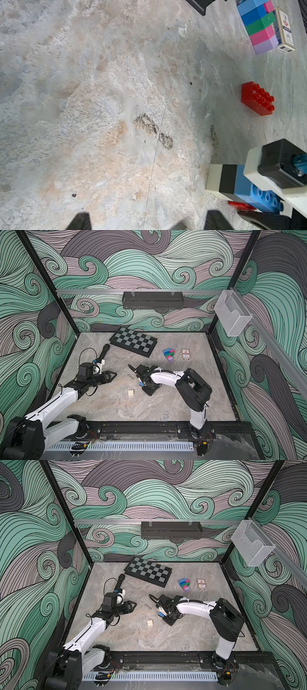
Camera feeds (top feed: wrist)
Prompt: How far left or right of the fingertips is the red brick at (258, 98)?
Response: Right by 18.0cm.

Prompt: After going 50cm forward, am I still short of the red brick at (258, 98)?
Response: No.

